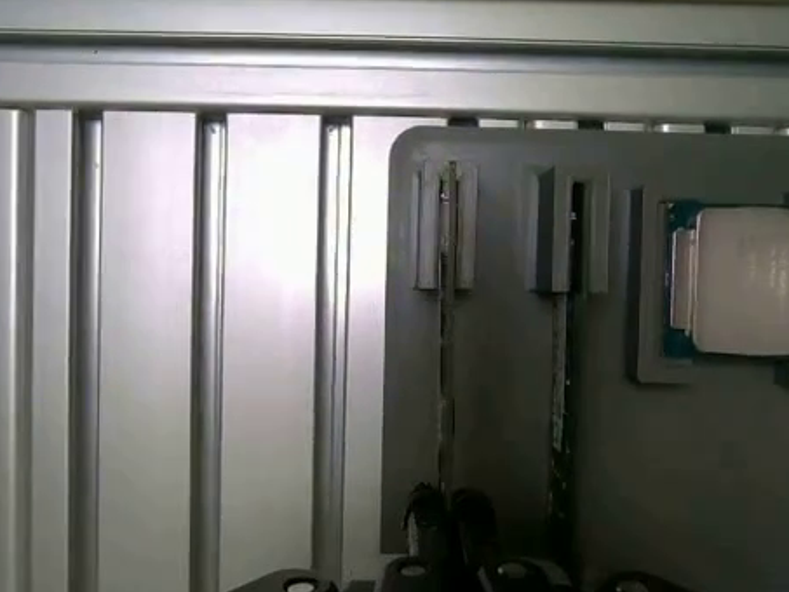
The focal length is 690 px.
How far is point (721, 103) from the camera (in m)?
0.21
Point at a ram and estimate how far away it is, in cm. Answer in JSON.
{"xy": [446, 389], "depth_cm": 20.3}
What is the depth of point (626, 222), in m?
0.20
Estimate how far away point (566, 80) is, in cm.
21.3
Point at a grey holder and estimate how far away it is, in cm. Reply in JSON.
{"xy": [507, 460], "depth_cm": 20.7}
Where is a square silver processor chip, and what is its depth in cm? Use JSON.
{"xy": [755, 281], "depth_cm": 19.3}
